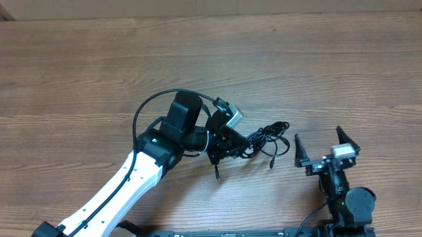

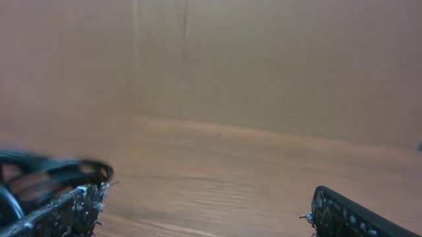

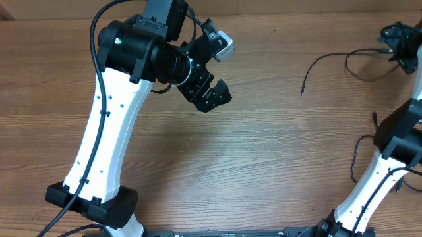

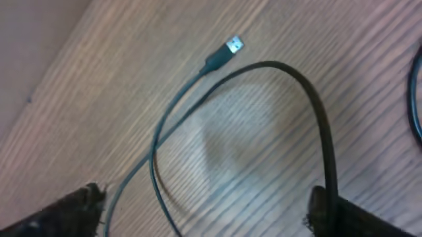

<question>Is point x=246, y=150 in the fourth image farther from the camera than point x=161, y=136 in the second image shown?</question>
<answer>No</answer>
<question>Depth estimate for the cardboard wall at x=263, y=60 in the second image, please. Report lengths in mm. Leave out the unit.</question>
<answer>561</answer>
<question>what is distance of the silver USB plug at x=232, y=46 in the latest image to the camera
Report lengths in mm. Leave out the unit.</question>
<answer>209</answer>
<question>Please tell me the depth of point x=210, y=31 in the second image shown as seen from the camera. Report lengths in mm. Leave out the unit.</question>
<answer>554</answer>
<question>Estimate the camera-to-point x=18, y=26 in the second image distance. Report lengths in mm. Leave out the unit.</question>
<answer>632</answer>
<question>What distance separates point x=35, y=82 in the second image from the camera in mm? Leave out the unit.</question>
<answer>693</answer>
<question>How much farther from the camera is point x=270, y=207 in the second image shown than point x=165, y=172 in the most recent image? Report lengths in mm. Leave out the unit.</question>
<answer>119</answer>
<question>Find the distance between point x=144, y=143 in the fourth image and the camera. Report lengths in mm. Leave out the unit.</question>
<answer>237</answer>
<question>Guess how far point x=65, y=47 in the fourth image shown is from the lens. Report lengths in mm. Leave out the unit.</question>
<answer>264</answer>
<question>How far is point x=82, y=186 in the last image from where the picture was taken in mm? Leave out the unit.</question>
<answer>259</answer>
